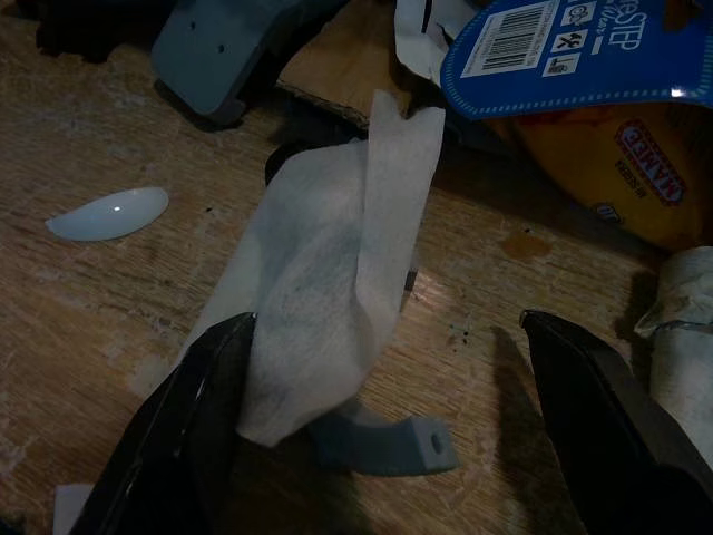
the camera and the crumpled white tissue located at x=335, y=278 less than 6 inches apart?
Yes.
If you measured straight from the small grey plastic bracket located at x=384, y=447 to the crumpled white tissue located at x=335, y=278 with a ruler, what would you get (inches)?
The distance is about 1.9 inches.
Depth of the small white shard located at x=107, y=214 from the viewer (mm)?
Maybe 166 millimetres.
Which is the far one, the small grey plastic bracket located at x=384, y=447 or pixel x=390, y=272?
The small grey plastic bracket located at x=384, y=447, I'd say.
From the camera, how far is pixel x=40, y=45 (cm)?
That's 24.0 centimetres.
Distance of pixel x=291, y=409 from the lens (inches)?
3.5 inches, roughly.
